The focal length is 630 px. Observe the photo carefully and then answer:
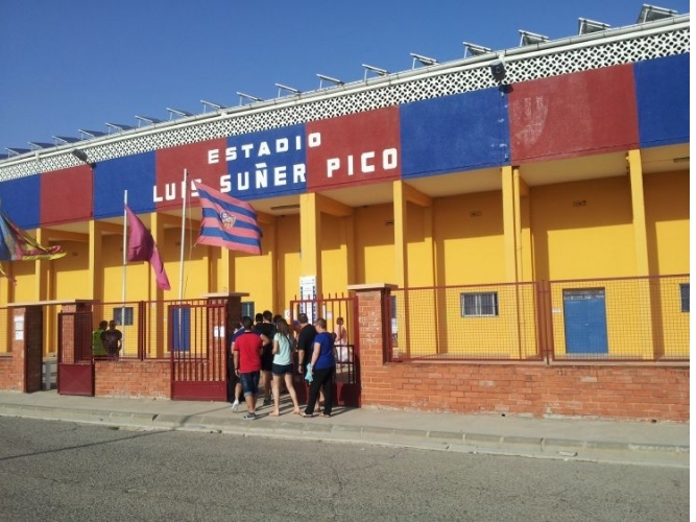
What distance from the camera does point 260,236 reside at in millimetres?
14513

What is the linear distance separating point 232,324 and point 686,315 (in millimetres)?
8245

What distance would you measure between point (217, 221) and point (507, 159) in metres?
7.08

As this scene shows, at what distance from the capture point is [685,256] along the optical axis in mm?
15758

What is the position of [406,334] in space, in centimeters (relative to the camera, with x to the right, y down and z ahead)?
(110, 138, 1178)

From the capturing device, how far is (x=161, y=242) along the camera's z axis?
1987 centimetres

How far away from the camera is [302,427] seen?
10.0m

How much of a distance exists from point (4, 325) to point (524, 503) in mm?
17138

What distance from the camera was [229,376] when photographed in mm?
12728

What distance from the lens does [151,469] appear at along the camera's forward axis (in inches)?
294

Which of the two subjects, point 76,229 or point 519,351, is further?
point 76,229

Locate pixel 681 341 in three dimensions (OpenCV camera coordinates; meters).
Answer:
(5.29, 1.28, 9.96)

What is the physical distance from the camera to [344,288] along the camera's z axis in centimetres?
1997

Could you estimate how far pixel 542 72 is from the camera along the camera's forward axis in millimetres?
15028

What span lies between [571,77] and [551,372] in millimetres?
7795

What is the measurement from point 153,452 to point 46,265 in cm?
1766

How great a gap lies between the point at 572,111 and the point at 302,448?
1029 cm

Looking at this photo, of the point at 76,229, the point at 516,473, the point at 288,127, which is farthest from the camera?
the point at 76,229

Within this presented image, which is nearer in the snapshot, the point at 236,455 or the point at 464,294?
the point at 236,455

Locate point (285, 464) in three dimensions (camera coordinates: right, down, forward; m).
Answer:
(-0.77, 2.51, 7.73)

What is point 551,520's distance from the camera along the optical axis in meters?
5.41

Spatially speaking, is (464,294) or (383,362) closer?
(383,362)

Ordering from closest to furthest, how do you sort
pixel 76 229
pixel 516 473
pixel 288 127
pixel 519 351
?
pixel 516 473, pixel 519 351, pixel 288 127, pixel 76 229
